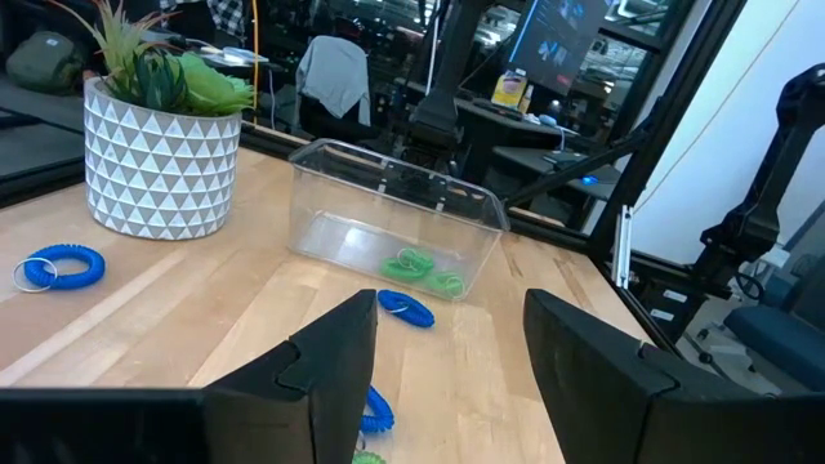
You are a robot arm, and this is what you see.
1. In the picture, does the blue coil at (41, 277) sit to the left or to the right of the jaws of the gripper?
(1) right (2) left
2
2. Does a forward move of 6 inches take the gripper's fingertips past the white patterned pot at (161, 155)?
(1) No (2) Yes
1
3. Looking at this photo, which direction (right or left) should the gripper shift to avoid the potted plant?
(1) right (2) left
1
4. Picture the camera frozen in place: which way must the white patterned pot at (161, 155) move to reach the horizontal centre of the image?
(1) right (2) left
1
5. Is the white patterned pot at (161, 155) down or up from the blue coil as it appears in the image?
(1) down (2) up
2
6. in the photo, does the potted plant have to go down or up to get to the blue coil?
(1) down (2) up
1
